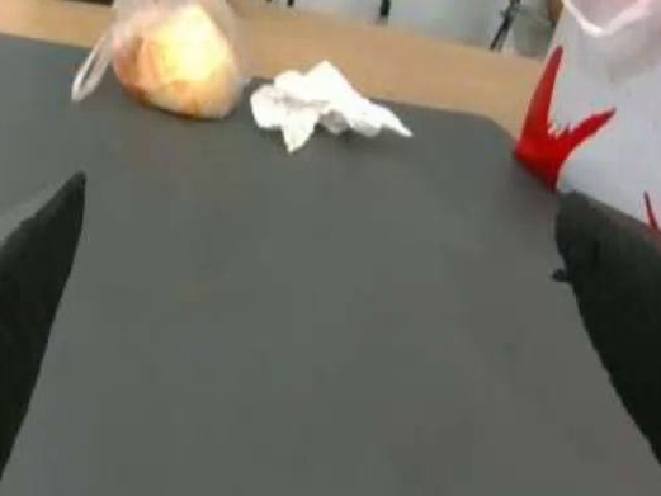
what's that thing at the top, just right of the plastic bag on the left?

crumpled white tissue

Roughly how much farther back than the dark mat seen at (272, 352) is the surface at (33, 27)? Tell me briefly.

Around 8.8 inches, I think.

How far away from the viewer does the surface at (18, 47) sit? Tell me briefly.

The depth is 17.8 inches.

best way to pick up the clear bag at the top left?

gently, by its plastic handle, don't squash what's inside

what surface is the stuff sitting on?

dark grey mat on a wooden table

I'm trying to figure out if the surface at (62, 24) or the surface at (136, 255) is closer to the camera. Which? Tell me briefly.

The surface at (136, 255) sits closer.

